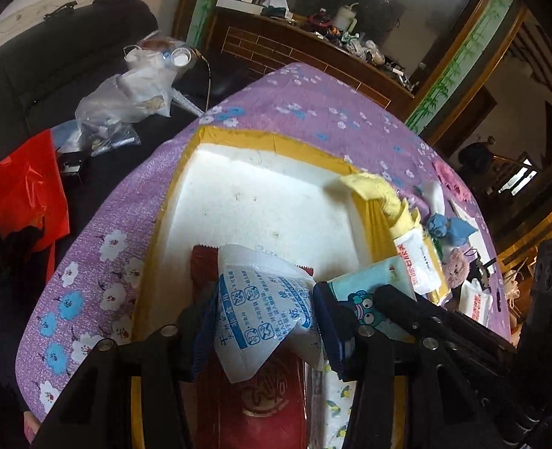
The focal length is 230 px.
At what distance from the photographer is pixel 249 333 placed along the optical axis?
0.290 feet

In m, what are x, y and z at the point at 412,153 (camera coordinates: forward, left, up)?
(0.476, -0.341, 0.178)

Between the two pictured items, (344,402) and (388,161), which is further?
(388,161)

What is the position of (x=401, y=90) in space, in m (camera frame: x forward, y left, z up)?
(0.861, -0.626, 0.665)

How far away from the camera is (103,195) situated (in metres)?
0.439

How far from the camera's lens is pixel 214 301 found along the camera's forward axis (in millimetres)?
97

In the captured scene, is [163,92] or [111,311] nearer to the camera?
[111,311]

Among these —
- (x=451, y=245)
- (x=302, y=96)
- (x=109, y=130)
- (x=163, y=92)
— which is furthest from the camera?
(x=163, y=92)

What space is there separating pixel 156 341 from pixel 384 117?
0.671 m

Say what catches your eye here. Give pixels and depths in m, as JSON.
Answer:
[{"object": "crinkly blue-printed sachet", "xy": [258, 311], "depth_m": 0.094}, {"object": "white foam tray", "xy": [264, 193], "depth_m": 0.198}, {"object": "red pouch", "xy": [264, 411], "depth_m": 0.088}]

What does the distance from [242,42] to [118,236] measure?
3.887ft

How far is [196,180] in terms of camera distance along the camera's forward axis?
0.565 ft

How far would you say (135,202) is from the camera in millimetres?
149

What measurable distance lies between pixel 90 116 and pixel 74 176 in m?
0.175

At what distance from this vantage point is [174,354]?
0.063m

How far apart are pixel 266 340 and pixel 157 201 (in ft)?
0.419

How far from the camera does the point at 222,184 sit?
181 millimetres

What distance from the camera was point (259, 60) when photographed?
933mm
